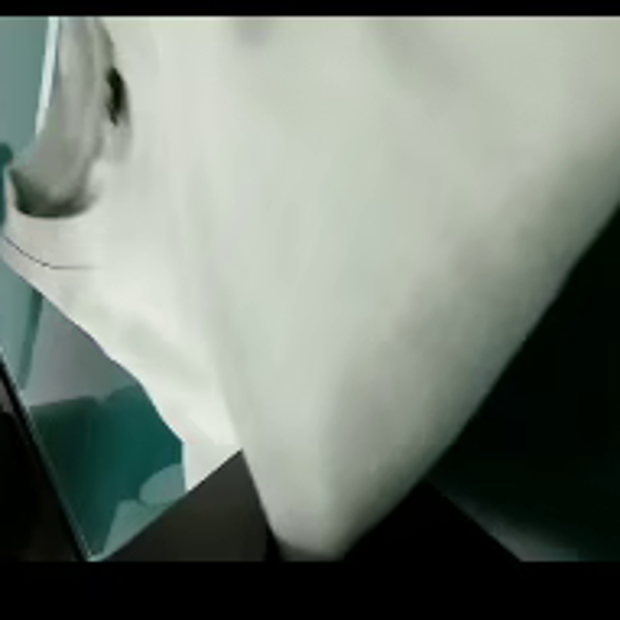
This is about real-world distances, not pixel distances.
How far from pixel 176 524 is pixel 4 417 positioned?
49.7cm

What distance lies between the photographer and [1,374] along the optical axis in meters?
0.568

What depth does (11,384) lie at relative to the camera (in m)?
0.560

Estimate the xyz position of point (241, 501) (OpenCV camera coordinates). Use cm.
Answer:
(-1.1, 3.2, 12.2)

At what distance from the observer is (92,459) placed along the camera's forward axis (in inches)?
17.50

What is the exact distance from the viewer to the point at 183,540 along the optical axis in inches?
4.24

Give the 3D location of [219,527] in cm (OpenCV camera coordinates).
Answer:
(-1.4, 3.3, 11.2)

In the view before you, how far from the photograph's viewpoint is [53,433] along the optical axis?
0.496 metres

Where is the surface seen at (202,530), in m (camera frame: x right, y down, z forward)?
(-0.016, 0.033, 0.111)

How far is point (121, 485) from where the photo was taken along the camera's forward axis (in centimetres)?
41.3

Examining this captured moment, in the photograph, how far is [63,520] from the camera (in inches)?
19.81

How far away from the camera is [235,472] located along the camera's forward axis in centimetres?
13.3

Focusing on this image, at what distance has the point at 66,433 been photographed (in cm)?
47.4

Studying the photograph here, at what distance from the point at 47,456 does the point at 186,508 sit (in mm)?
439

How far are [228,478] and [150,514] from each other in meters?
0.271
